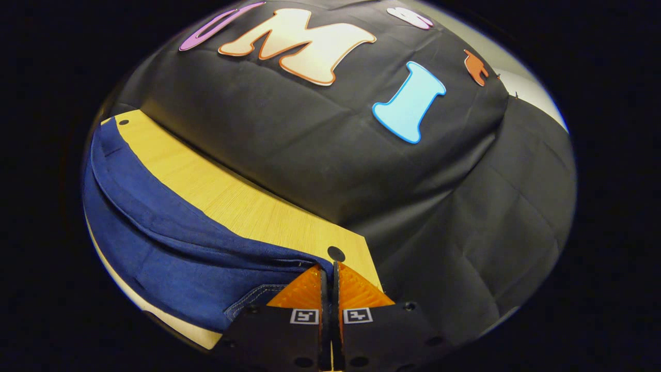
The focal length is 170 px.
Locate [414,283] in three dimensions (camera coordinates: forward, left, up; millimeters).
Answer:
(573, -383, -487)

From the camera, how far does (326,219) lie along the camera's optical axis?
51.3 centimetres

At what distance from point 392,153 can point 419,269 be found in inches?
23.72

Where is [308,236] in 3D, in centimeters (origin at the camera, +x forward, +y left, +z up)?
(39.5, 5.7, -13.1)

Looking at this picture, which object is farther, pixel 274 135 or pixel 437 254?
pixel 437 254

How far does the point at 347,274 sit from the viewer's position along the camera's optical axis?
123 millimetres

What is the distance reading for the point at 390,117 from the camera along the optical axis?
34.2 cm

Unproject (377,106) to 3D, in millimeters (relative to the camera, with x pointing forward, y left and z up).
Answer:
(323, -107, 218)

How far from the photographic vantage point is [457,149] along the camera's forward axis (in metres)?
0.45

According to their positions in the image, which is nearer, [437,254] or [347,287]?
[347,287]

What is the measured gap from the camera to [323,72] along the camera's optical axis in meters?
0.26

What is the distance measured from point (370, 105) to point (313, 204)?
33.2 cm

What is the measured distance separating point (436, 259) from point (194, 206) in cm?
84.3

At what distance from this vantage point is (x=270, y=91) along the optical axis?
0.880ft

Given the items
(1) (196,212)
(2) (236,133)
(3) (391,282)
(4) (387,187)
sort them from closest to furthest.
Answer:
(1) (196,212), (2) (236,133), (4) (387,187), (3) (391,282)

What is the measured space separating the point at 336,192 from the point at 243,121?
0.31m

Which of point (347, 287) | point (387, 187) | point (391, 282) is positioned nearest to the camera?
point (347, 287)

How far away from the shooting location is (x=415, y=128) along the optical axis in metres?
0.37

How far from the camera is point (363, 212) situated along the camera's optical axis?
534 millimetres

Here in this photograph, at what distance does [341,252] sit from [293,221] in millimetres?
160

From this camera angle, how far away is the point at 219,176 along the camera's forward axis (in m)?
0.35

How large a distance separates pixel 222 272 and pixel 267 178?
284mm

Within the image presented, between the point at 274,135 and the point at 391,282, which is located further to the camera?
the point at 391,282
